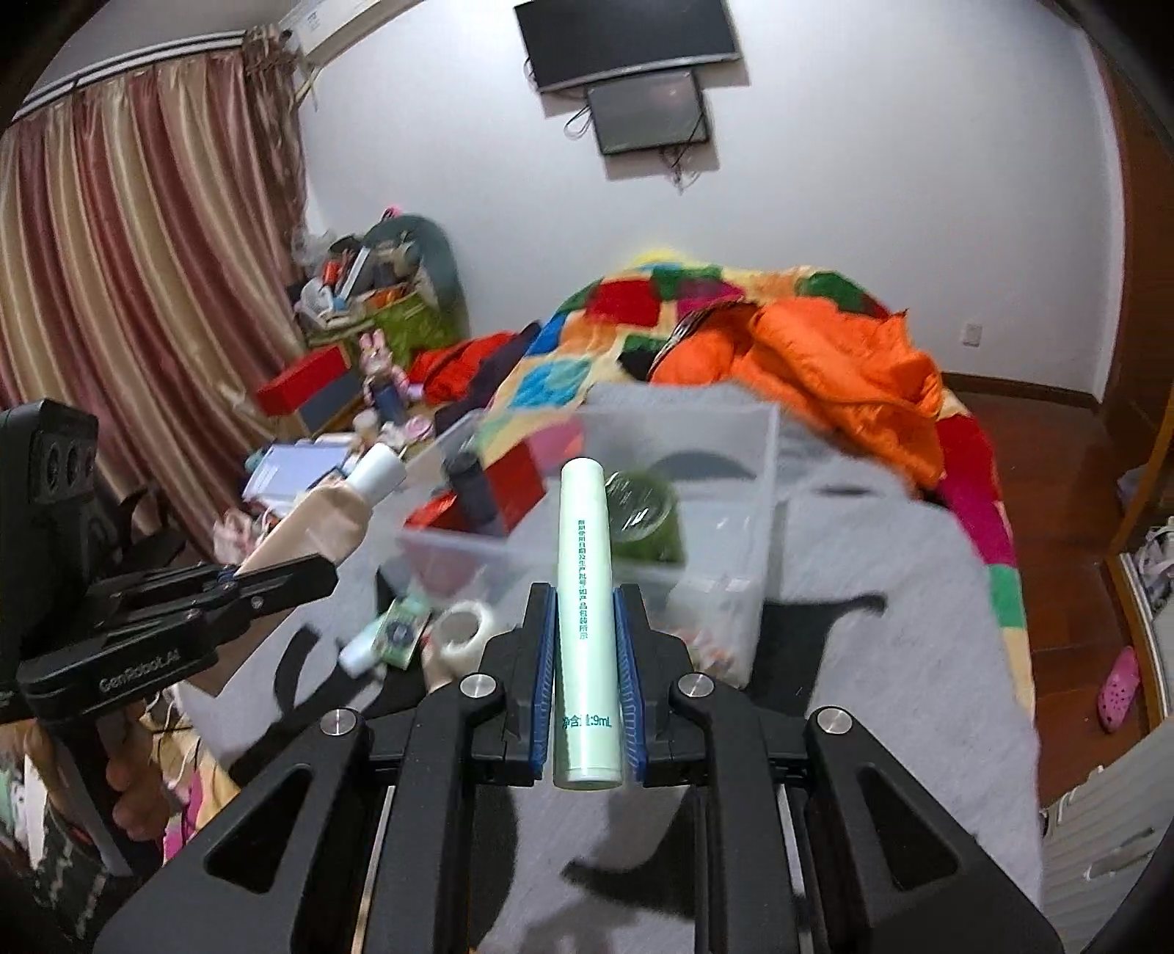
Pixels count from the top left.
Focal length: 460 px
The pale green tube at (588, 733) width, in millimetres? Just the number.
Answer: 14
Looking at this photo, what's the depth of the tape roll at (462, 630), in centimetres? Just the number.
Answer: 24
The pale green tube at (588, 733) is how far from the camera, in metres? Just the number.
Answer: 0.09
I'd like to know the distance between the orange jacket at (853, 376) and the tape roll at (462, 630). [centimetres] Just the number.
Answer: 46
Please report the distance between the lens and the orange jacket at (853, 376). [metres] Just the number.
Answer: 0.42
